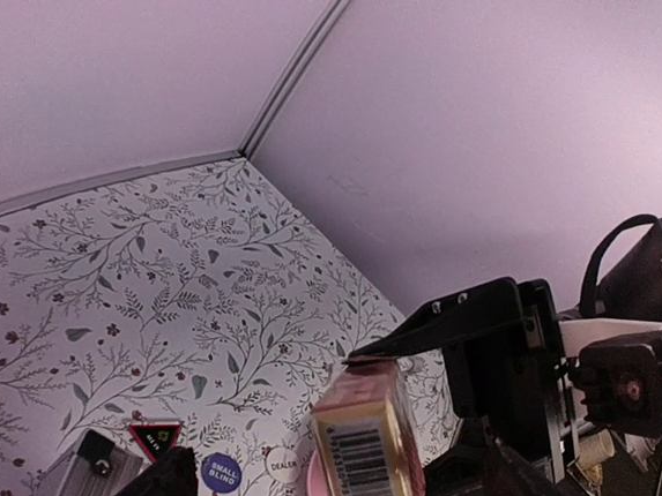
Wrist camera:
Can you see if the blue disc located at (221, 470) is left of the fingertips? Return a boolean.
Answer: True
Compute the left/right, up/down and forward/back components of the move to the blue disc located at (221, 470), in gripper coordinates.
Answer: Left: 13.2 centimetres, then down: 27.7 centimetres, then forward: 19.0 centimetres
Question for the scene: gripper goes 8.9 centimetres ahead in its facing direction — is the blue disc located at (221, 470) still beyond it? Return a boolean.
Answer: True
